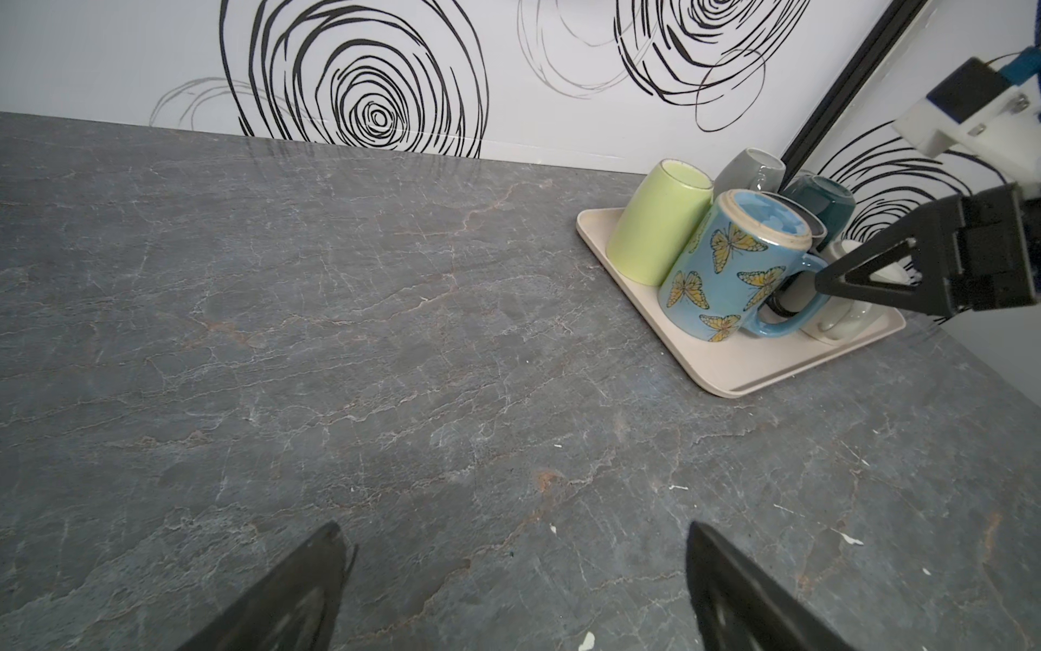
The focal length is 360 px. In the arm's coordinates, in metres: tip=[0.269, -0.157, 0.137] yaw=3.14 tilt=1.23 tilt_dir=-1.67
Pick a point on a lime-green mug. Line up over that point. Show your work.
Lime-green mug: at (654, 226)
Going straight down, the gripper lands at: (454, 614)
Gap right in the image ~ 0.165 m
Gap up in the image ~ 0.300 m
Image right, in the arm's axes = (cos(yaw), sin(yaw)) = (cos(3.14), sin(3.14)) = (-1.000, 0.002)
Image up, in the arm's axes = (-sin(yaw), cos(yaw)) = (-0.002, -1.000)
Move = gap right * image right + gap up * image up = 0.165 * (-1.000, 0.002) + 0.300 * (-0.002, -1.000) = (-0.166, -0.300) m
New position = tip + move = (0.269, -0.157) + (-0.166, -0.300) = (0.103, -0.457) m
Distance to move = sqrt((-0.166)**2 + (-0.300)**2) = 0.343 m
Lined up to begin with (within 0.02 m)? 0.343 >= 0.02, so no
